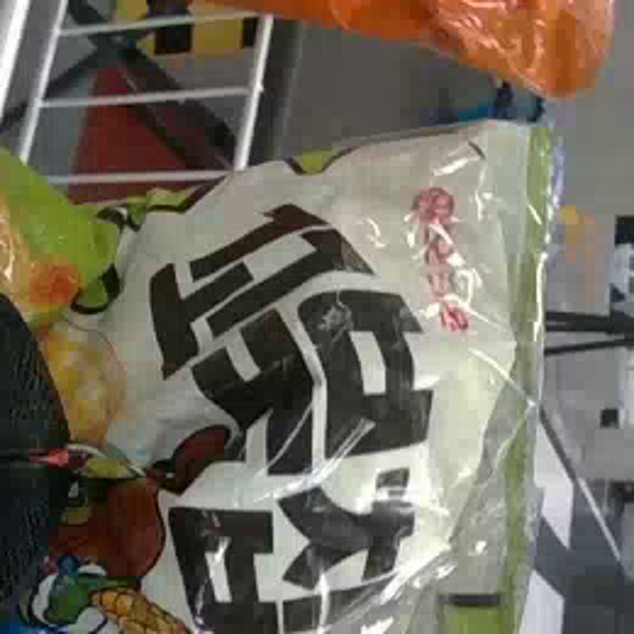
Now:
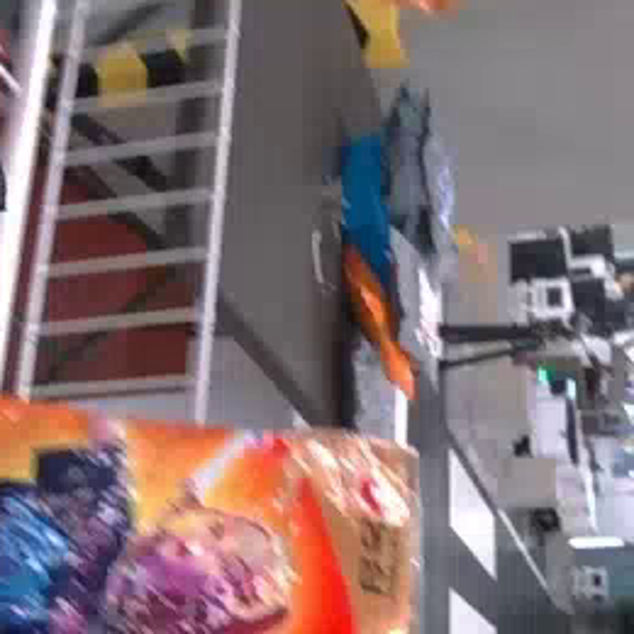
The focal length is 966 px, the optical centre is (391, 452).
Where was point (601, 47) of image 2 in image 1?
out of view
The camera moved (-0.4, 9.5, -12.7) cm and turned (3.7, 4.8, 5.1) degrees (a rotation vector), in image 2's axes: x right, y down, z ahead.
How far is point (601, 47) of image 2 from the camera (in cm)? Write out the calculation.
In image 1: out of view, so can't triangulate
Depth by eye ≈ 181.8 cm
